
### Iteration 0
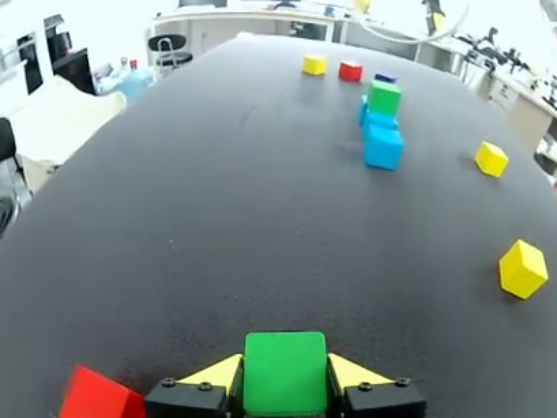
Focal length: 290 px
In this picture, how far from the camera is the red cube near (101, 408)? 0.080 metres

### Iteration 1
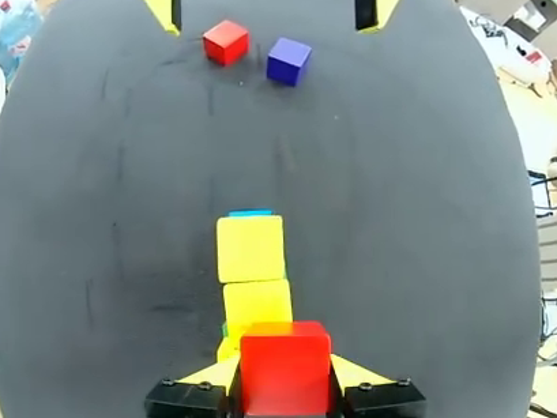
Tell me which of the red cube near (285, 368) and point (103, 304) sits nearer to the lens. The red cube near (285, 368)
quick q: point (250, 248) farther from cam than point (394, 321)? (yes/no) No
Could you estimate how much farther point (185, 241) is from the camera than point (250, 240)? 0.085 metres
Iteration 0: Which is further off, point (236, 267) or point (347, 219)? Point (347, 219)
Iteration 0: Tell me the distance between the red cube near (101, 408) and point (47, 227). 0.184 metres
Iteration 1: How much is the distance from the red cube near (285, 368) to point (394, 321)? 0.169 metres
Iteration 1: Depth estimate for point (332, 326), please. 0.214 metres
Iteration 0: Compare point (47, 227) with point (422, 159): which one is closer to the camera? Point (47, 227)
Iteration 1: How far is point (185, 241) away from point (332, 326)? 0.136 metres
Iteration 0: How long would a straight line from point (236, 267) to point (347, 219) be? 0.093 metres
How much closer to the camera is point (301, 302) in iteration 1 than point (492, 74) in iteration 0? 1.384 metres
